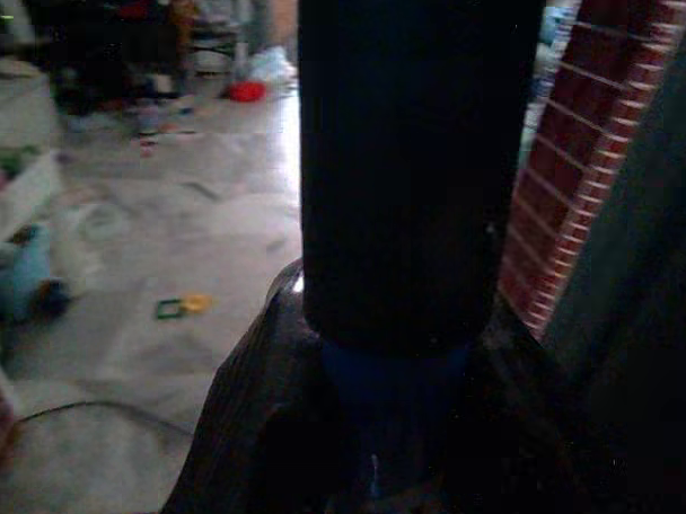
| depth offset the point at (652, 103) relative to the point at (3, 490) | -0.35 meters. |
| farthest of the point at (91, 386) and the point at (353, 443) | The point at (91, 386). |
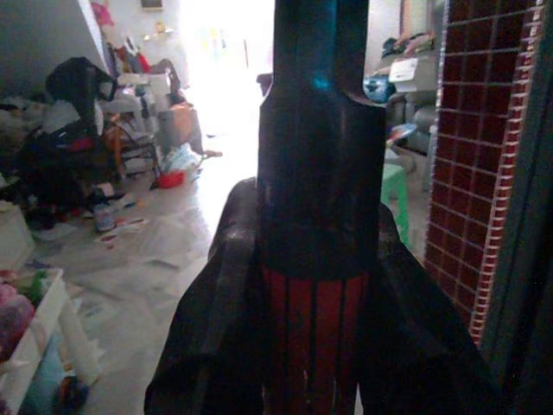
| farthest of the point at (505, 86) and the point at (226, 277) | The point at (505, 86). |
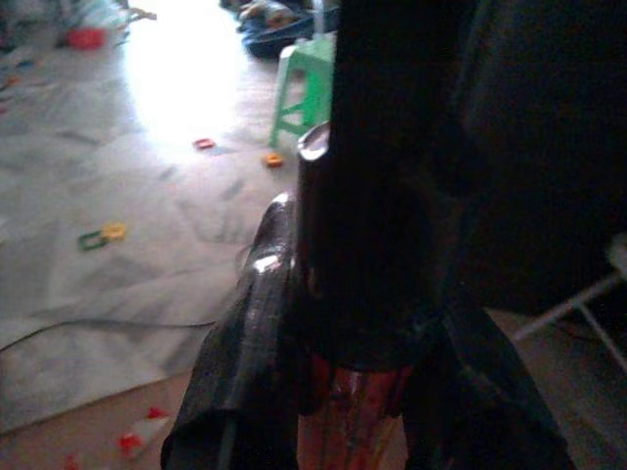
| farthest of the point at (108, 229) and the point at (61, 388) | The point at (108, 229). |
